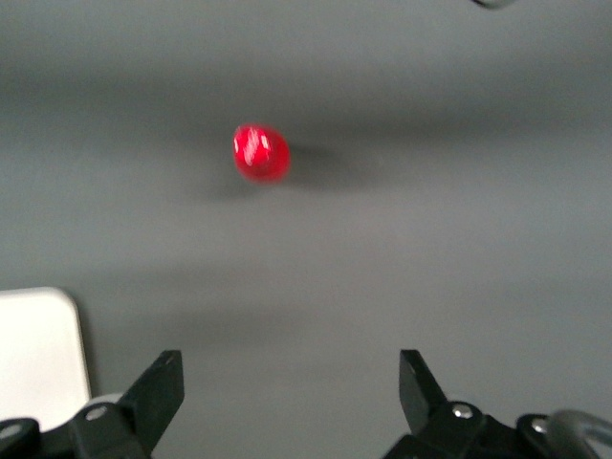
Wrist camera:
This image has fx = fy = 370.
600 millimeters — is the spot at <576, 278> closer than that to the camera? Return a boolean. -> True
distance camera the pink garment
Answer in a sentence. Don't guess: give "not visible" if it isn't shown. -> not visible
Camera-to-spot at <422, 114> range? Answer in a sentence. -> That's 443 millimeters.
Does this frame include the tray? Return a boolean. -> True
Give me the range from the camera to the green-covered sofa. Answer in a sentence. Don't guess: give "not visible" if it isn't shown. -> not visible
